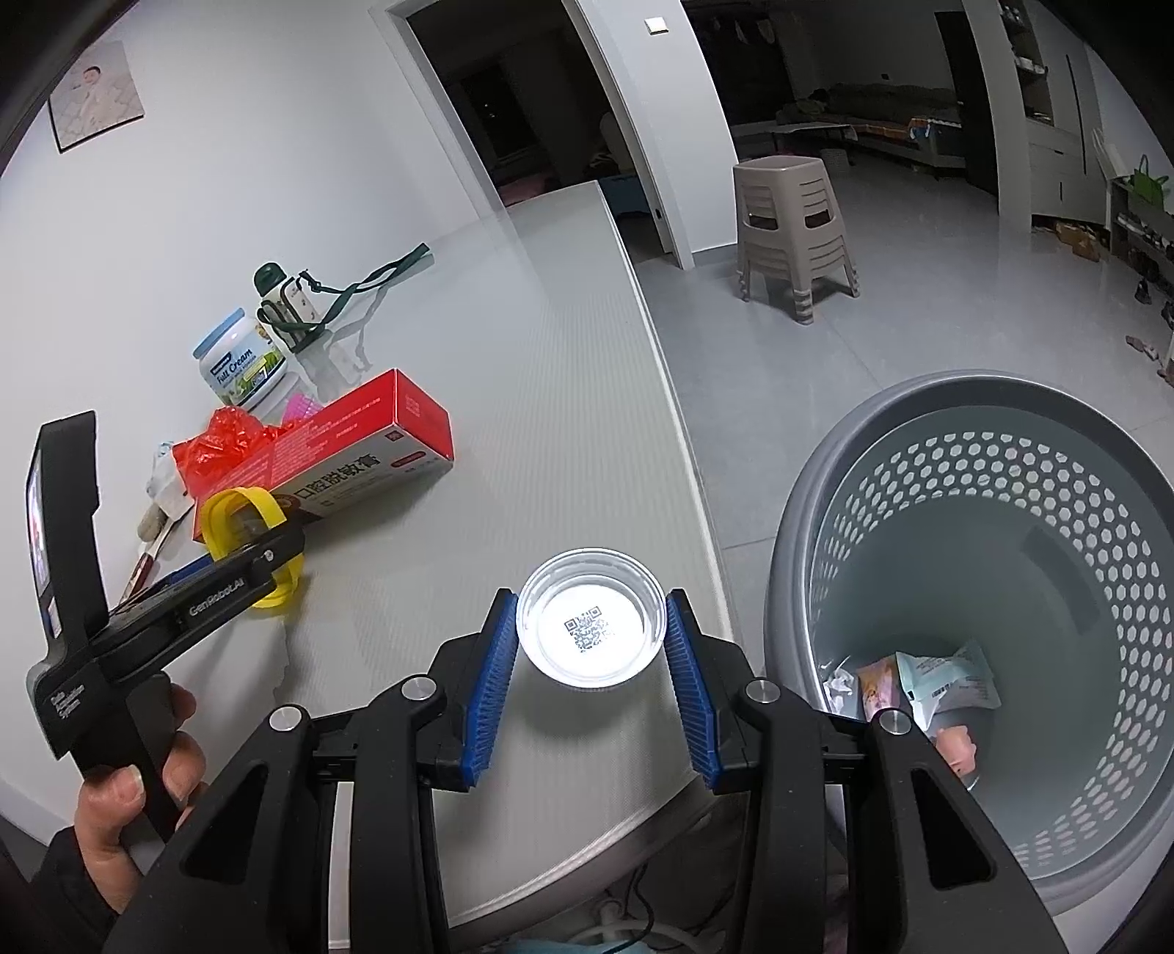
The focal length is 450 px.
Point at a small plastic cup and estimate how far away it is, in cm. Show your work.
Pixel: (593, 614)
Edge pixels: (591, 549), (591, 689)
Span in pixels = 689 - 549 = 140 px
Real span: about 3.9 cm
Depth = focal length * real span / span in pixels = 450 * 3.9 / 140 = 12.5 cm
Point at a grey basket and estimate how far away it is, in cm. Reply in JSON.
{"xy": [968, 505], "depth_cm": 21.6}
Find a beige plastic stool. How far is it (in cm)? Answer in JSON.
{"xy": [789, 213], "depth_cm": 115.5}
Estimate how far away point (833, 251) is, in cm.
127.9
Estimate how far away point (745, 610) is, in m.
0.87
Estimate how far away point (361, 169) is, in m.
1.26
